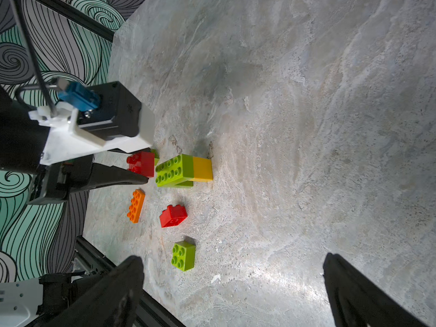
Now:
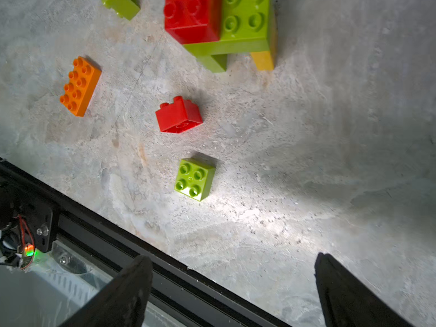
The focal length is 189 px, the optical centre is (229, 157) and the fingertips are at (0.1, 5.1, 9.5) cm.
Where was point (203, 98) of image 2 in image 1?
[186, 201]
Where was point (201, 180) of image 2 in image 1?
[183, 256]
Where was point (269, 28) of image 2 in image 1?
[188, 169]
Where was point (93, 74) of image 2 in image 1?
[141, 197]
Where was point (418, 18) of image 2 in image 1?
[272, 135]
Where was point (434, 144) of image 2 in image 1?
[302, 209]
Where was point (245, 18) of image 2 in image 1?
[174, 170]
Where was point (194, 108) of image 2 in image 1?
[181, 209]
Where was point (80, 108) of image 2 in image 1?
[135, 217]
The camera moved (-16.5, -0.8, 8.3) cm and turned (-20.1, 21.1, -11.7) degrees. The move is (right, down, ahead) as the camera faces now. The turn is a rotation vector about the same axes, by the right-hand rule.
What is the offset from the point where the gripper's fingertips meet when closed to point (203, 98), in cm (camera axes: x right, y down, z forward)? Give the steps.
In image 1: (186, 201)
Lens distortion: small
Corrected for the turn = (186, 201) rotated by (20.1, -21.1, 11.7) degrees = (100, 116)
Shift in x = 100 − 203 = -103 px
Pixels from centre = 100 − 229 = -129 px
Depth = (focal length × move right − pixels from centre × move ahead) ÷ shift = (189 × (-16.5) − (-129) × 8.3) ÷ (-103) = (-3118.5 − (-1070.7)) ÷ (-103) = -2047.8 ÷ (-103) = 19.9 cm
Right of the camera ≈ -2.7 cm
Down from the camera ≈ -5.8 cm
Offset = (right, down, depth) − fingertips = (-2.7, -5.8, 19.9) − (0.1, 5.1, 9.5) = (-2.8, -10.9, 10.4) cm
Between the fingers? no
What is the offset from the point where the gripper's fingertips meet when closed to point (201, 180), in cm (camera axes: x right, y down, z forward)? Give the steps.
In image 1: (183, 256)
Lens distortion: small
Corrected for the turn = (183, 256) rotated by (20.1, -21.1, 11.7) degrees = (93, 173)
Shift in x = 93 − 201 = -108 px
Pixels from centre = 93 − 229 = -136 px
Depth = (focal length × move right − pixels from centre × move ahead) ÷ shift = (189 × (-16.5) − (-136) × 8.3) ÷ (-108) = (-3118.5 − (-1128.8)) ÷ (-108) = -1989.7 ÷ (-108) = 18.4 cm
Right of the camera ≈ -2.8 cm
Down from the camera ≈ 2.1 cm
Offset = (right, down, depth) − fingertips = (-2.8, 2.1, 18.4) − (0.1, 5.1, 9.5) = (-2.9, -3.0, 8.9) cm
Between the fingers? no
